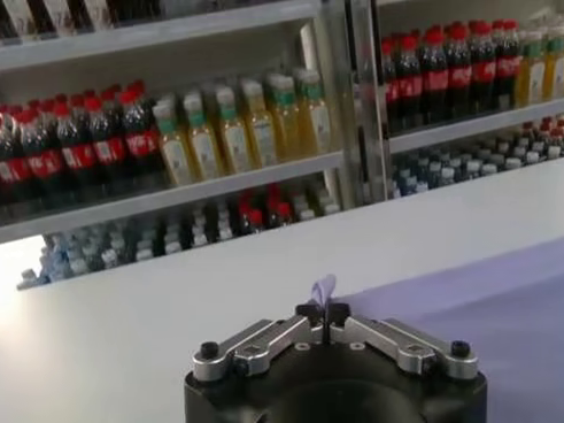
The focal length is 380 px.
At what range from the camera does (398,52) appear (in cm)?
96.1

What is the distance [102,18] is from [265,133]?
0.422 m

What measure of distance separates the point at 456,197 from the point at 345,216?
0.132 metres

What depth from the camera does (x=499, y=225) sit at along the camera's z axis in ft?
1.167

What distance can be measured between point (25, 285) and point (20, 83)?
0.579 m

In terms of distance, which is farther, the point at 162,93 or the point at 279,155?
the point at 162,93

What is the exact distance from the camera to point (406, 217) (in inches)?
15.97

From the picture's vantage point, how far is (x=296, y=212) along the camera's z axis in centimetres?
107.2

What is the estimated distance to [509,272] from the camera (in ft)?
0.939

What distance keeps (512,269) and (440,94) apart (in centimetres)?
81.3

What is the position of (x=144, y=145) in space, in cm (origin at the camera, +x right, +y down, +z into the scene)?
(-31.9, -15.3, 89.4)

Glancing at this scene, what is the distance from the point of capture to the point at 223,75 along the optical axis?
1.189 meters

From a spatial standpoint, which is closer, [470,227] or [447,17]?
[470,227]

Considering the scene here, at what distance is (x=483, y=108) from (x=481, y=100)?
23 mm

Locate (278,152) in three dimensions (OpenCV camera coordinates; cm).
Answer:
(-0.7, -14.9, 96.5)

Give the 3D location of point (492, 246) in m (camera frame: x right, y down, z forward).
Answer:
(0.188, 0.031, 0.328)

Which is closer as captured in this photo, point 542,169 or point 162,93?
point 542,169

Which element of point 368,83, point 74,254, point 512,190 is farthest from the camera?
point 74,254

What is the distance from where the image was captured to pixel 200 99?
0.920 metres

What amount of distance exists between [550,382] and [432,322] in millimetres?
77

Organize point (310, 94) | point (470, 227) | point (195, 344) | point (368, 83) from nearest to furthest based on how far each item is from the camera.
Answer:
1. point (195, 344)
2. point (470, 227)
3. point (368, 83)
4. point (310, 94)

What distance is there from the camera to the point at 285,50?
1208 mm

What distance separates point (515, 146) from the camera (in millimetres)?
1186
